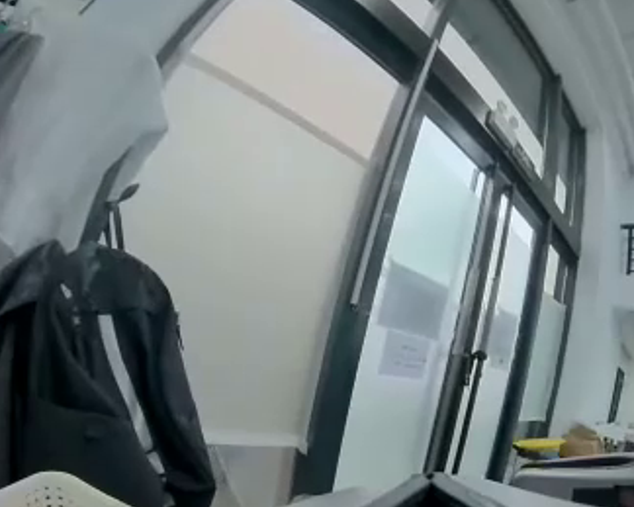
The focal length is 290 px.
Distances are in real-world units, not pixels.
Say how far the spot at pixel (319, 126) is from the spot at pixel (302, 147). 0.14 meters
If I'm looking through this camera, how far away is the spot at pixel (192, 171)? 1.04 meters
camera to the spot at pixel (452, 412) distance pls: 1.36 meters
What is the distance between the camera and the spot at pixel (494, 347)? 1.63 meters
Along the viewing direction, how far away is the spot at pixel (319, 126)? 1.28 meters
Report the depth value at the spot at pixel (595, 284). 2.16 meters
